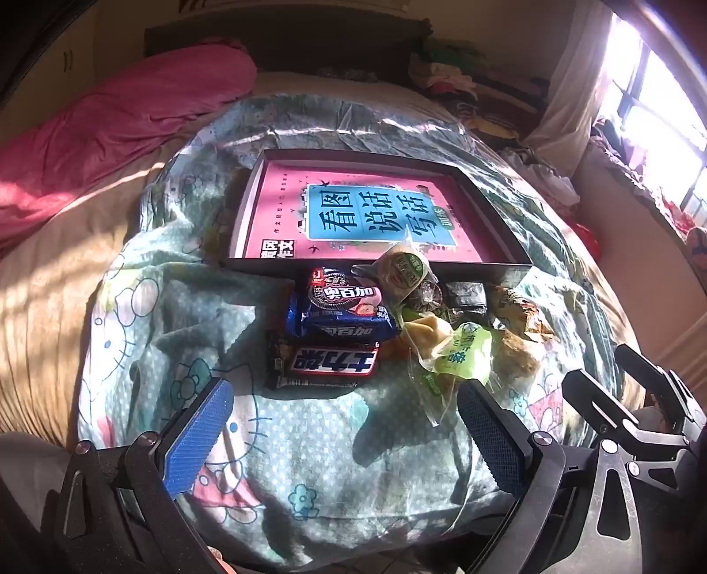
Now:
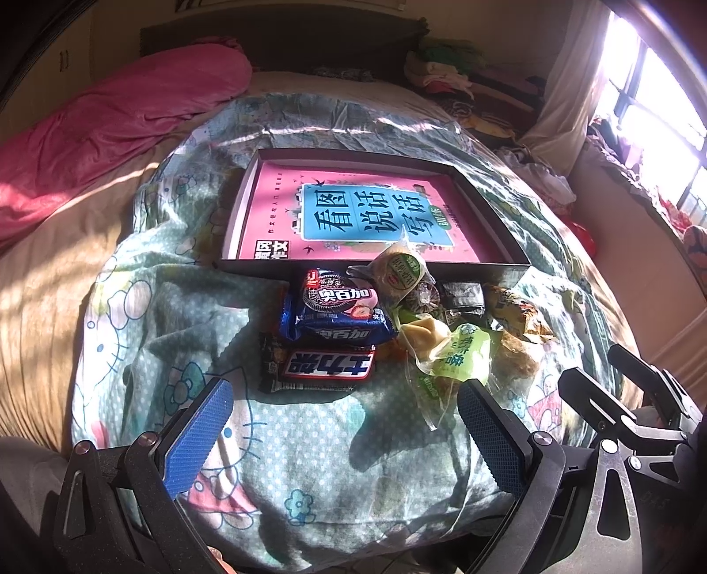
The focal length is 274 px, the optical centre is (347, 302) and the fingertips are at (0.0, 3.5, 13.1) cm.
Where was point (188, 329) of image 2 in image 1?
[196, 326]
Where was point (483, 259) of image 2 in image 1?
[486, 259]
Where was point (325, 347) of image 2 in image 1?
[330, 344]
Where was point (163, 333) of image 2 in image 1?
[170, 329]
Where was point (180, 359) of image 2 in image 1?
[188, 356]
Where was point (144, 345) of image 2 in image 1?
[151, 341]
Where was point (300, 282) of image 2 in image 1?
[306, 281]
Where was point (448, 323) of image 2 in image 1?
[450, 321]
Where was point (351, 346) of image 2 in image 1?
[355, 343]
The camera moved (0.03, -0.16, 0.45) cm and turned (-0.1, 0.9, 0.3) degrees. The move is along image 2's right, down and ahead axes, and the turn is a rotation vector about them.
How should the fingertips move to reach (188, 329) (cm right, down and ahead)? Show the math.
Same point in image 1: (196, 326)
Lens distortion: too large to triangulate
Estimated depth ≈ 16.5 cm
Right of the camera ≈ -10.9 cm
Down from the camera ≈ 1.8 cm
From the fingertips = (right, down, depth) − fingertips = (-10.9, 1.8, 16.5) − (0.0, 3.5, 13.1) = (-10.9, -1.7, 3.4) cm
If I closed now, would that point be between the fingertips? no
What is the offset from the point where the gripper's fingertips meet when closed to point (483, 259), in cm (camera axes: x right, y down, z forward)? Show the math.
Same point in image 1: (486, 259)
Lens distortion: too large to triangulate
Estimated depth ≈ 28.3 cm
Right of the camera ≈ 15.6 cm
Down from the camera ≈ -4.9 cm
From the fingertips = (right, down, depth) − fingertips = (15.6, -4.9, 28.3) − (0.0, 3.5, 13.1) = (15.6, -8.4, 15.2) cm
If I closed now, would that point be between the fingertips? no
